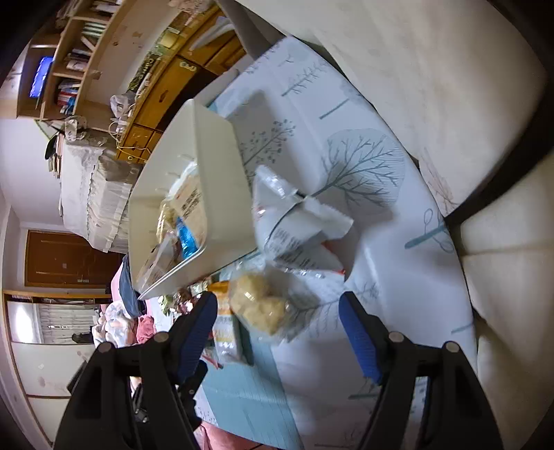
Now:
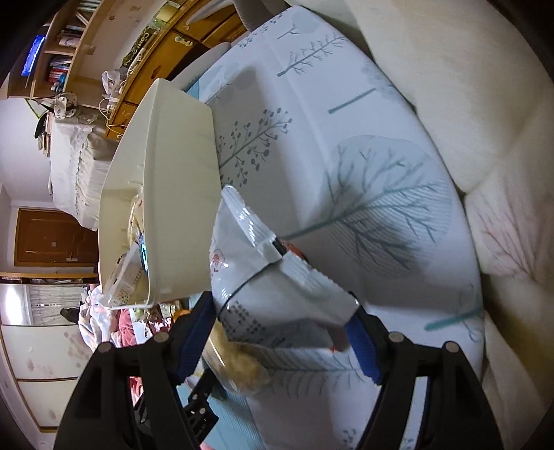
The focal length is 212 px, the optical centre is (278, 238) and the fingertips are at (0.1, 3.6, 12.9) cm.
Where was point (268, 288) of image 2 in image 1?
[298, 218]
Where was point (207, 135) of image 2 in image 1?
[231, 143]
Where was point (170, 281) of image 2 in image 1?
[220, 231]
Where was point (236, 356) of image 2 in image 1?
[265, 301]
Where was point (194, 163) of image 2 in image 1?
[226, 160]
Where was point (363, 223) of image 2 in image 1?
[348, 183]
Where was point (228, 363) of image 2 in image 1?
[259, 307]
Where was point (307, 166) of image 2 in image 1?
[309, 155]
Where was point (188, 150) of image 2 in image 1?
[221, 151]
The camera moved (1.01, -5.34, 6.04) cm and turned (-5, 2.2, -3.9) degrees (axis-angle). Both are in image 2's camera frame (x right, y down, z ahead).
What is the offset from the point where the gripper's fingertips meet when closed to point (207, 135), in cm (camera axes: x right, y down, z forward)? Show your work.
Match in image 1: (231, 143)
Lens distortion: too large to triangulate
Estimated depth ≈ 19.8 cm
Right of the camera ≈ -7.6 cm
Down from the camera ≈ -11.0 cm
From the fingertips = (right, down, depth) − fingertips = (-7.6, -11.0, 19.8) − (0.1, 3.6, 12.9) = (-7.7, -14.6, 6.9) cm
Would closing now pinch that exact spot? no
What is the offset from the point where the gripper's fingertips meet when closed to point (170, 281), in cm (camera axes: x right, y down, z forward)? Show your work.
Match in image 1: (220, 231)
Lens distortion: noticeable, but triangulation still works here
With the camera's turn undone = (220, 231) rotated by (5, -2.2, 3.9) degrees = (212, 208)
Disparity in y = 208 − 281 = -73 px
Pixels from centre = 208 − 238 = -30 px
Depth = (focal length × move down − pixels from centre × move ahead) ÷ disparity = (212 × (-5.34) − (-30) × 6.04) ÷ (-73) = (-1132.08 − (-181.2)) ÷ (-73) = -950.88 ÷ (-73) = 13.0 cm
Right of the camera ≈ -7.4 cm
Down from the camera ≈ 2.9 cm
From the fingertips = (right, down, depth) − fingertips = (-7.4, 2.9, 13.0) − (0.1, 3.6, 12.9) = (-7.5, -0.7, 0.1) cm
Would closing now pinch that exact spot? no
